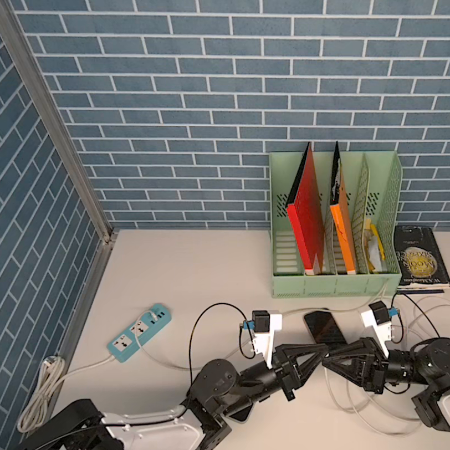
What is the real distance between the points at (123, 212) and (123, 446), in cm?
89.4
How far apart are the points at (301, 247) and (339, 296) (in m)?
0.196
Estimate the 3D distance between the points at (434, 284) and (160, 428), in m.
0.791
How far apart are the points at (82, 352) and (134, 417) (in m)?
0.531
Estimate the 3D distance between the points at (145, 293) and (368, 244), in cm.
62.8
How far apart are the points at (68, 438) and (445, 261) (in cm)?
100.7
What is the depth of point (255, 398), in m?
0.676
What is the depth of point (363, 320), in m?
0.695
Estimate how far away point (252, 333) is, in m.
0.674
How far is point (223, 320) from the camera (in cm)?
102.5
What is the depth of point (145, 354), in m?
0.900
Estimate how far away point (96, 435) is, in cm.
48.1
